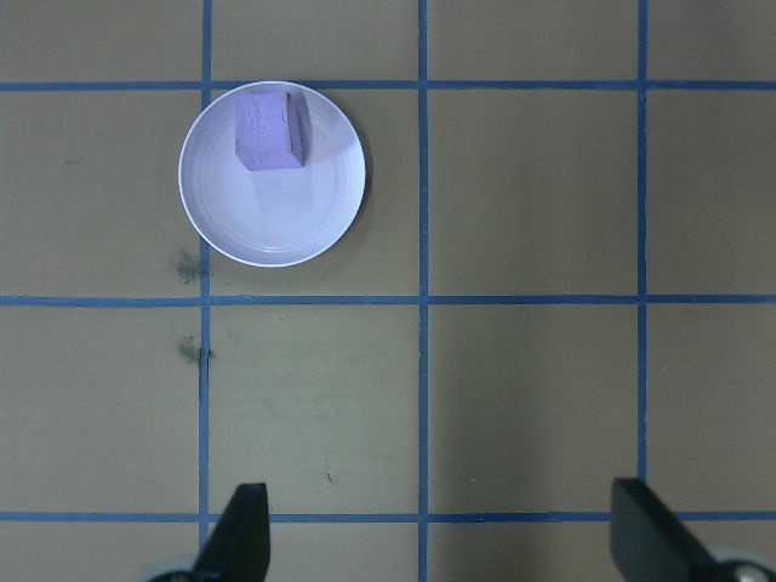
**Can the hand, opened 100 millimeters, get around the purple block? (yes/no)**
Yes

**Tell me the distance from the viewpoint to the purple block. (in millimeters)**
About 556 millimeters

